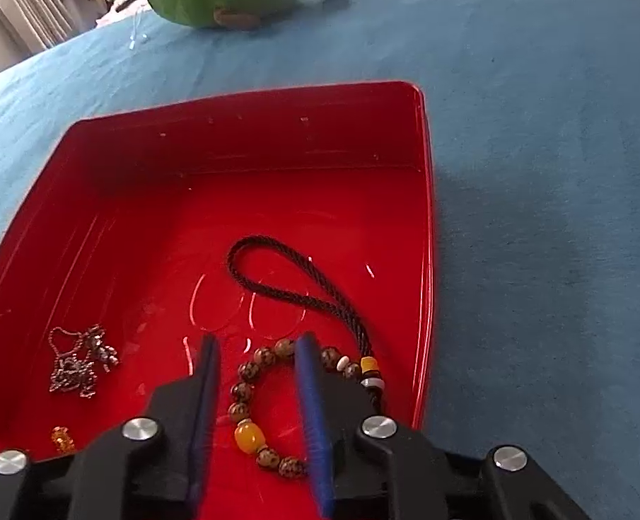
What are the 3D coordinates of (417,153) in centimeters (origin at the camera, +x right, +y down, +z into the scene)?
(5.9, -6.2, 25.0)

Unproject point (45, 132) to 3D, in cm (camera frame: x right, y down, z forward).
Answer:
(-30.8, -14.4, 40.7)

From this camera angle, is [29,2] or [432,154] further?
[29,2]

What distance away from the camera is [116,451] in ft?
0.218

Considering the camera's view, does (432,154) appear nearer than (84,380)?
No

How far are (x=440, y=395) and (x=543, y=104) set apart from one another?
0.222 meters

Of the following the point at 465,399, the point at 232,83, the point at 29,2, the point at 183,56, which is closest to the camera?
the point at 465,399

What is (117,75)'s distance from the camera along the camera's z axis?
431 mm

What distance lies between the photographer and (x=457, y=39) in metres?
0.334

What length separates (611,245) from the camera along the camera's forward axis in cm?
21.4

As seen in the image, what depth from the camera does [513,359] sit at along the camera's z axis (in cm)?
19.8

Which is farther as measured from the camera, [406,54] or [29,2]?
[29,2]

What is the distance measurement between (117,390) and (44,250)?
0.376ft

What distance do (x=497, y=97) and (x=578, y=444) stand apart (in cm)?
23.8

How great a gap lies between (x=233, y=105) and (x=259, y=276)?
10.6 cm

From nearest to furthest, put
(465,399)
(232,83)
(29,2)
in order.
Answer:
1. (465,399)
2. (232,83)
3. (29,2)

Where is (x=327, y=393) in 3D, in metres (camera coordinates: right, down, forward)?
(0.002, 0.030, 0.094)

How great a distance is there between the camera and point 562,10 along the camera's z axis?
33.7 cm

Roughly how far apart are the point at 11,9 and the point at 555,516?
7.114ft

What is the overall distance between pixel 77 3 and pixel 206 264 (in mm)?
2326

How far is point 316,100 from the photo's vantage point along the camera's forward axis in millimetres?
236

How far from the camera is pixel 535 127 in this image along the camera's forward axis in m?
0.269

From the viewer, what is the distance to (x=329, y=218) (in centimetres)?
26.6
